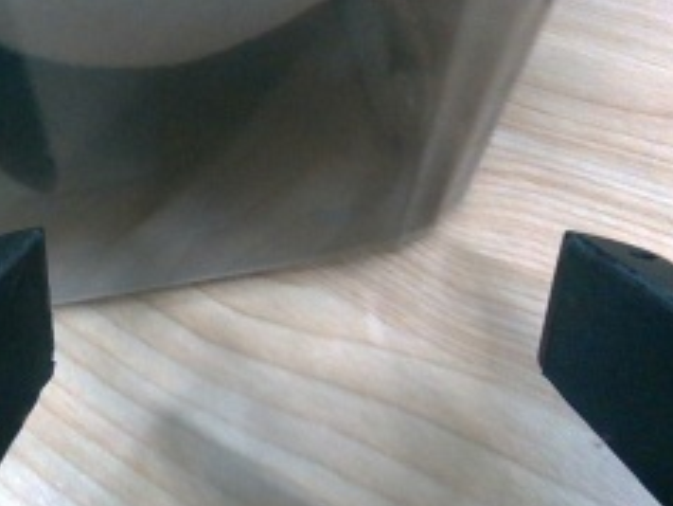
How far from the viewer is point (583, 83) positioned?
0.169m

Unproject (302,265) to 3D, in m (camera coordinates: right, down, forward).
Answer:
(-0.008, 0.003, 0.139)

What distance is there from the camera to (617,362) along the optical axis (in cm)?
8.5

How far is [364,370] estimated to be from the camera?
126 millimetres

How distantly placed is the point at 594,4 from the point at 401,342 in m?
0.121

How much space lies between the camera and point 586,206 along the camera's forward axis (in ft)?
0.486

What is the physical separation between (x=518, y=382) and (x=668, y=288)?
51mm

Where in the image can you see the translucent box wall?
[203,180]

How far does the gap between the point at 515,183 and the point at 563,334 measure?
0.064 metres

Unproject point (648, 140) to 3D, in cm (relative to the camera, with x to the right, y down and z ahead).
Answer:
(7.3, -2.7, 15.9)

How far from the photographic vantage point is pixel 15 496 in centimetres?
11.0

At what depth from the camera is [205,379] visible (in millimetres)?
124

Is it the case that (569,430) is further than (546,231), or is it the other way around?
(546,231)

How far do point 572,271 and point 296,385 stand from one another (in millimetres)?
57

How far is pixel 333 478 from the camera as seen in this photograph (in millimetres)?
115

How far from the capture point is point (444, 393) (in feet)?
0.407

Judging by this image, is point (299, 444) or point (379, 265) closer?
point (299, 444)

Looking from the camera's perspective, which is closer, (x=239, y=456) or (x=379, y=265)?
(x=239, y=456)
